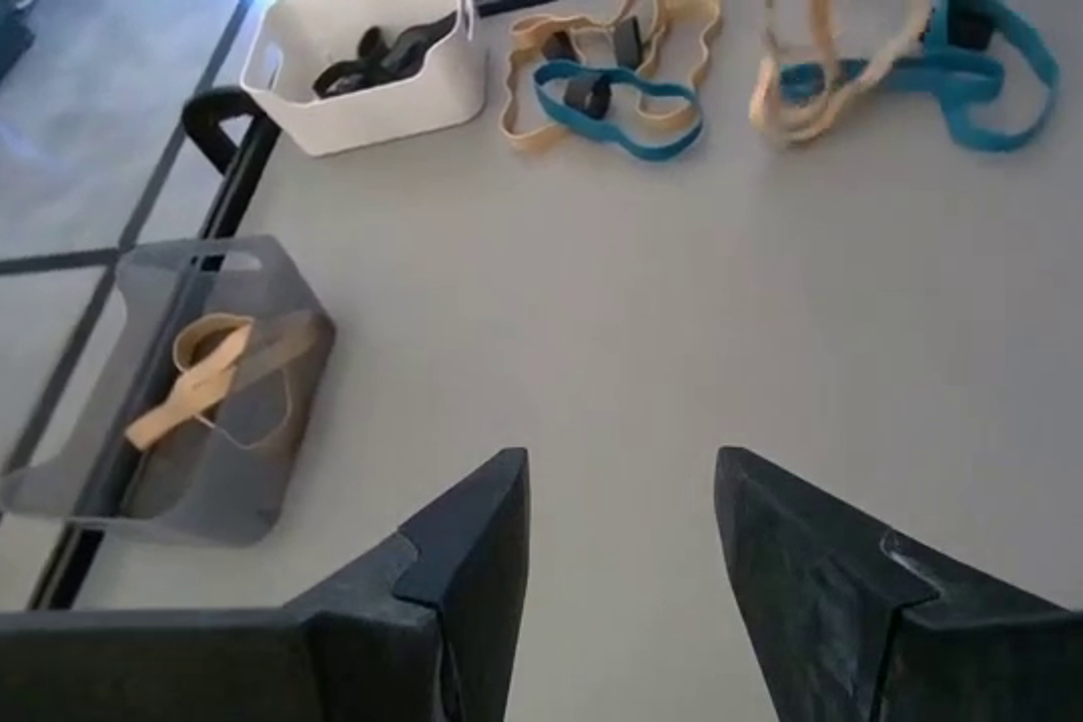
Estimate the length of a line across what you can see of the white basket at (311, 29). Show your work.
True size ≈ 20.8 cm
Edge pixels: (241, 78), (484, 78)
Apparent size = 484 − 241 = 243 px
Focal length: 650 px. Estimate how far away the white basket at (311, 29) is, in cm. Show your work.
Depth = focal length × true size ÷ apparent size = 650 × 20.8 ÷ 243 = 55.6 cm
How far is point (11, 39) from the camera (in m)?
2.726
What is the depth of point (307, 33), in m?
0.613
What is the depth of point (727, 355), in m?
0.398
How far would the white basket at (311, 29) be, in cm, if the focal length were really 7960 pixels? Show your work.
Depth = focal length × true size ÷ apparent size = 7960 × 20.8 ÷ 243 = 681.3 cm
